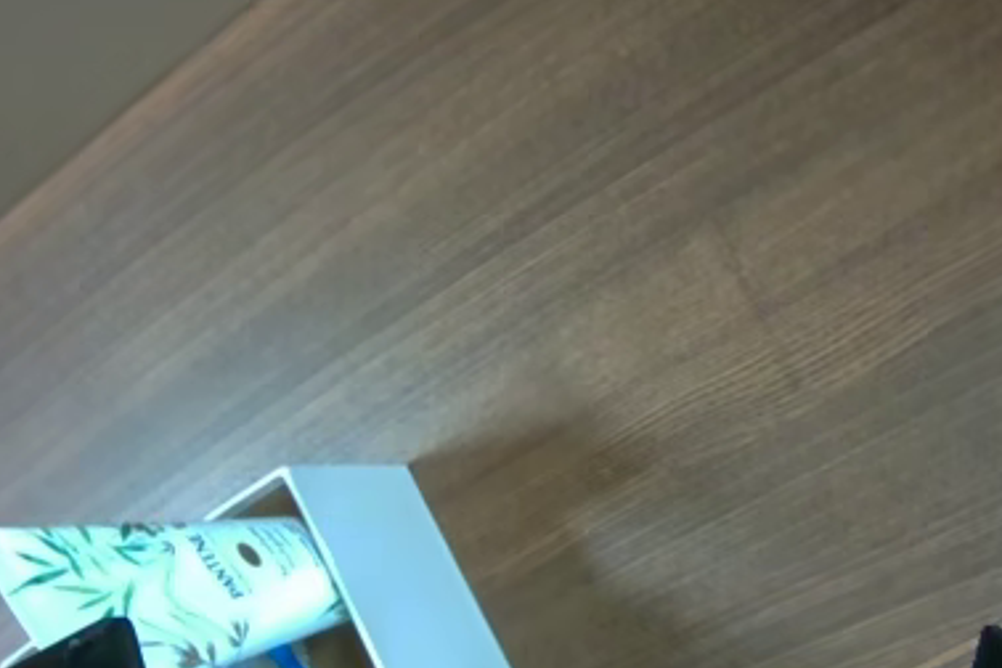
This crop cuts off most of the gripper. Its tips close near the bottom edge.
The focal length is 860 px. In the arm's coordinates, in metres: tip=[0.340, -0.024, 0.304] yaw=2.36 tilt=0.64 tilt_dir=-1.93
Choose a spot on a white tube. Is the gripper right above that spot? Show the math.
White tube: pixel (221, 587)
Spot straight below the gripper: (784, 522)
Offset right in the image ≈ -0.190 m
Offset up in the image ≈ -0.020 m
Image right, in the arm's axes = (cos(yaw), sin(yaw)) = (cos(2.36), sin(2.36)) = (-0.710, 0.704)
Image up, in the arm's axes = (-sin(yaw), cos(yaw)) = (-0.704, -0.710)
Move = offset right × image right + offset up × image up = -0.190 × (-0.710, 0.704) + (-0.020) × (-0.704, -0.710) = (0.149, -0.120) m
Target = tip + move = (0.340, -0.024) + (0.149, -0.120) = (0.489, -0.144) m
Length of the move = √(0.149² + (-0.120)²) = 0.191 m
Lined up (within 0.02 m)? 0.191 ≥ 0.02, so no
